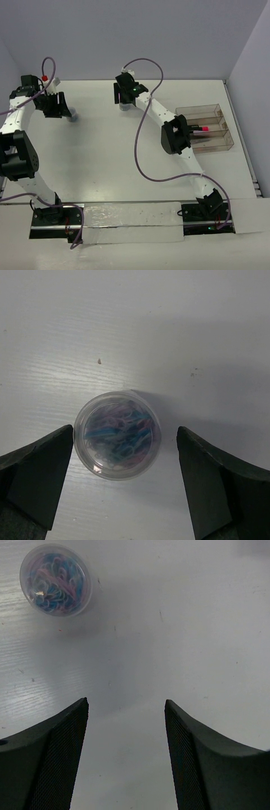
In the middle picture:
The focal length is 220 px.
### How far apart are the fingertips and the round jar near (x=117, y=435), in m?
About 0.014 m

